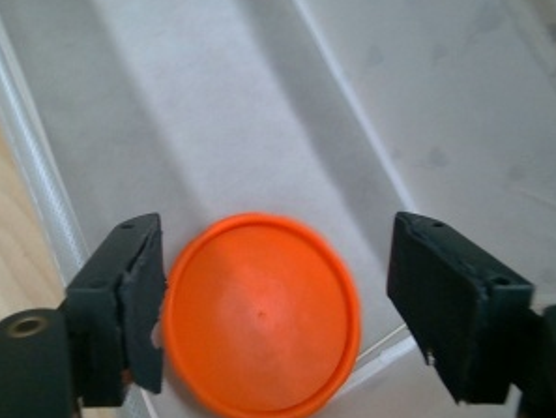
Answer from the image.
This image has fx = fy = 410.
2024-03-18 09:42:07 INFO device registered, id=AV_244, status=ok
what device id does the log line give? AV_244
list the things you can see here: orange disc, black gripper fingers, pale tray-like surface, bit of light wood
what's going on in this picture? a wrist camera view shows two black gripper fingers on either side of a round orange object lying in a pale, whitish tray or container.
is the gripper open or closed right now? it's open
I need to know which is nearer the camera, the orange disc seen at (261, 317) or the spot at (43, 190). spot at (43, 190)
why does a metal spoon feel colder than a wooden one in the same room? metal conducts heat away from your hand faster than wood does.
